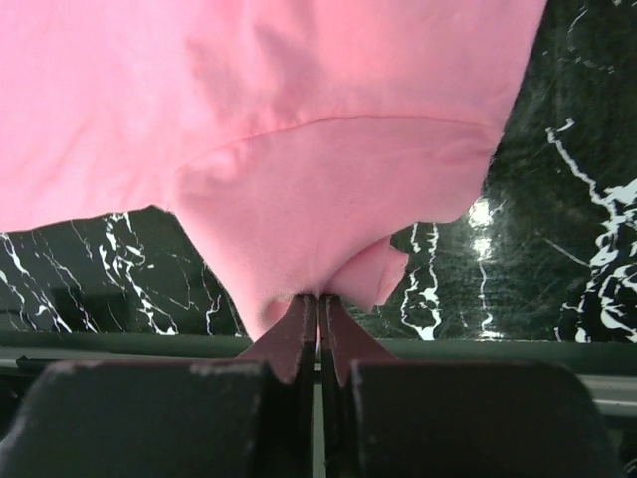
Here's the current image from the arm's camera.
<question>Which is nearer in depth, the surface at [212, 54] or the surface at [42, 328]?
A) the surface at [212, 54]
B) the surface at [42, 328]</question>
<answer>A) the surface at [212, 54]</answer>
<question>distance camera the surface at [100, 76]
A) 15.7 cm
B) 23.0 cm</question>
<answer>B) 23.0 cm</answer>
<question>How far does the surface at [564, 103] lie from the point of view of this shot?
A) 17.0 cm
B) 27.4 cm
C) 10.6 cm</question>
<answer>A) 17.0 cm</answer>
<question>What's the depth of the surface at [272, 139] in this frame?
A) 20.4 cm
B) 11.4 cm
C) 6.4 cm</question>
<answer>A) 20.4 cm</answer>
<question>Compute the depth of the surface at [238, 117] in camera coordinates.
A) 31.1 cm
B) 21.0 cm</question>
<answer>B) 21.0 cm</answer>
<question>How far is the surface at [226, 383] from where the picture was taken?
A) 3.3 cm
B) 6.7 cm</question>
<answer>A) 3.3 cm</answer>
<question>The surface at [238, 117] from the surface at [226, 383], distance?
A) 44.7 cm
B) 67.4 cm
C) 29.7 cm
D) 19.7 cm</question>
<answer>D) 19.7 cm</answer>
